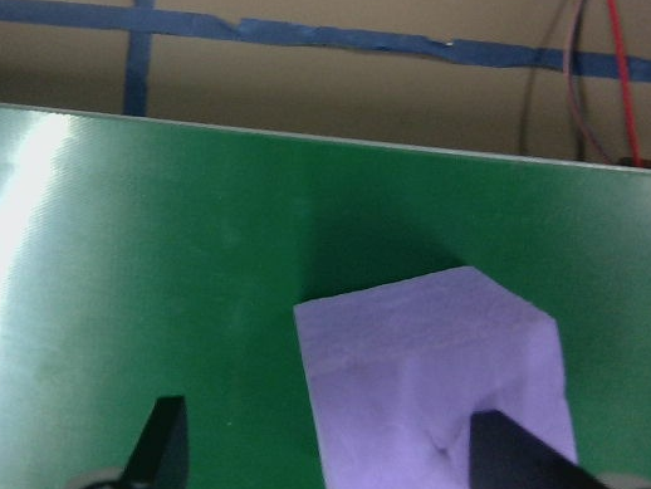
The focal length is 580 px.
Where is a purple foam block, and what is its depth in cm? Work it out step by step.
Location: (432, 381)
Opposite edges: (313, 415), (564, 369)
Size in pixels = sqrt((564 - 313)^2 + (415 - 369)^2) = 255 px
Physical size: about 6.3 cm
Depth = focal length * physical size / size in pixels = 580 * 6.3 / 255 = 14.3 cm
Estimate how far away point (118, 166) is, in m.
0.19
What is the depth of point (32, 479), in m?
0.20
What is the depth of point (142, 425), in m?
0.20
